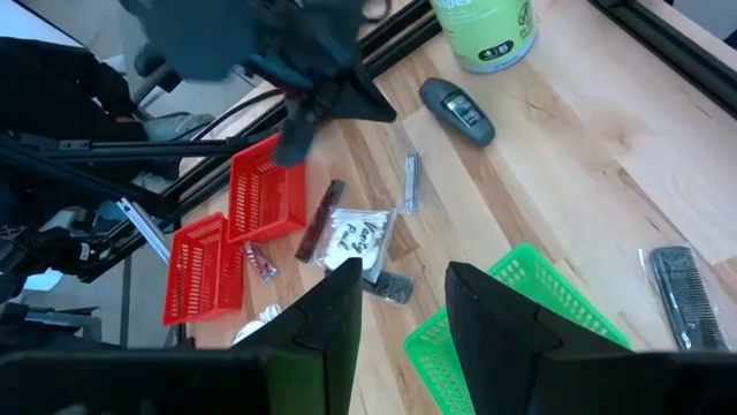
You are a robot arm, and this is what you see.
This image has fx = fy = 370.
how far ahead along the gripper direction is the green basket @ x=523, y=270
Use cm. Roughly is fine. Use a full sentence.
In the pointing direction, the distance still to close between the jaws and the green basket @ x=523, y=270 is 22 cm.
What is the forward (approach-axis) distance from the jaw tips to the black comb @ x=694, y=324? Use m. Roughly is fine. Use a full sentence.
In the pointing direction, the distance still to close between the jaws and the black comb @ x=694, y=324 is 0.15 m.
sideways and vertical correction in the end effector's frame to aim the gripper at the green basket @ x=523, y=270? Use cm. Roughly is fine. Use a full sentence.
In the gripper's own frame, pointing the fingers straight at the green basket @ x=523, y=270 calls for a shift of 14 cm to the right and 13 cm down.
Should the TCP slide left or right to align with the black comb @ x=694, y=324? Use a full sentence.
To center on the black comb @ x=694, y=324, the arm must translate right.
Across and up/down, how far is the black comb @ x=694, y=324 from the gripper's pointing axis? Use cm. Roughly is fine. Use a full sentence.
The in-plane displacement from the gripper axis to the black comb @ x=694, y=324 amounts to 25 cm to the right and 14 cm down.
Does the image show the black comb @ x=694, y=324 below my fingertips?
Yes.
